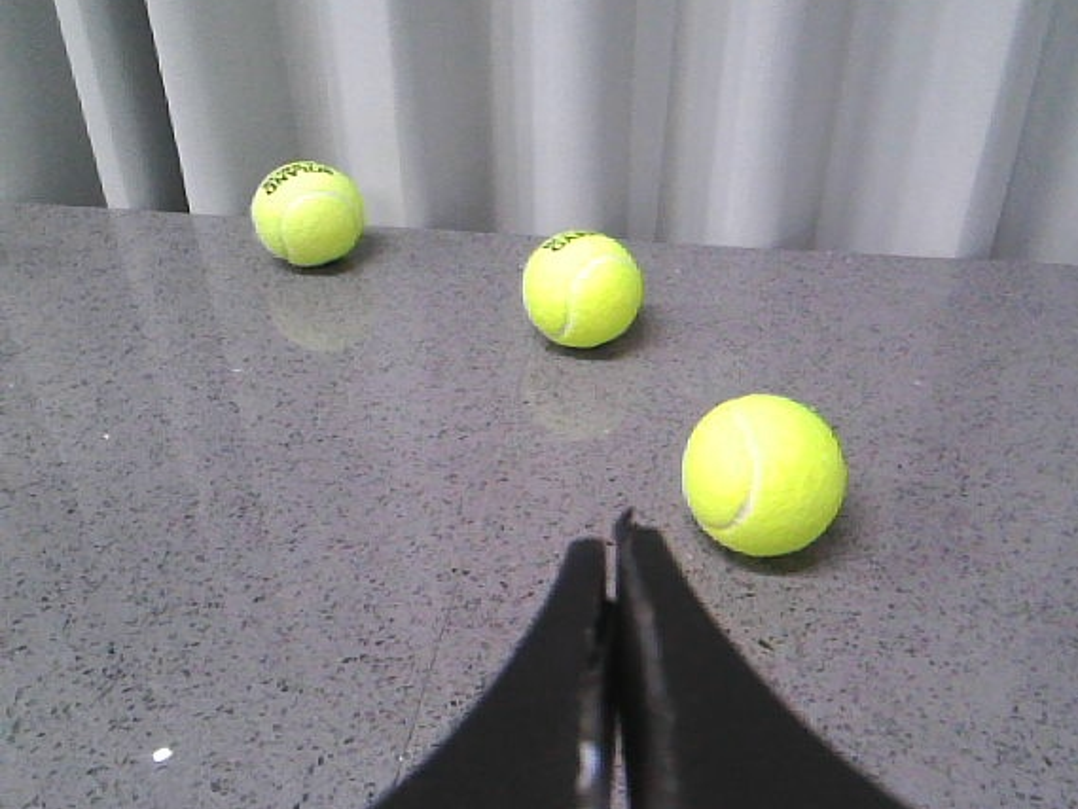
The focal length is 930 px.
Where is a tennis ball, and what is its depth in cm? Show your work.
Position in the image: (762, 476)
Endpoints: (682, 476), (847, 476)
Apparent span = 847 - 682 = 165 px
True span ≈ 6.7 cm
Depth = focal length * true span / apparent span = 930 * 6.7 / 165 = 37.8 cm
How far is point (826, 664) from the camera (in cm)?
35.0
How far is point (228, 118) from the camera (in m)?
0.665
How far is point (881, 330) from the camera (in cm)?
56.9
